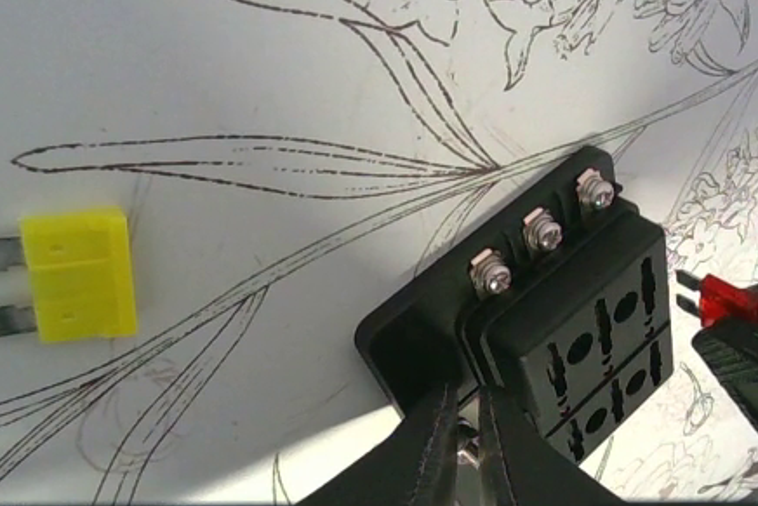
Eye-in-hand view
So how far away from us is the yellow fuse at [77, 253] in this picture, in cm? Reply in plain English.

Along the camera's viewing axis, the yellow fuse at [77, 253] is 9.1 centimeters out.

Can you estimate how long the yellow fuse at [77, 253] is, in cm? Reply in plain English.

The maximum extent of the yellow fuse at [77, 253] is roughly 1.8 centimeters.

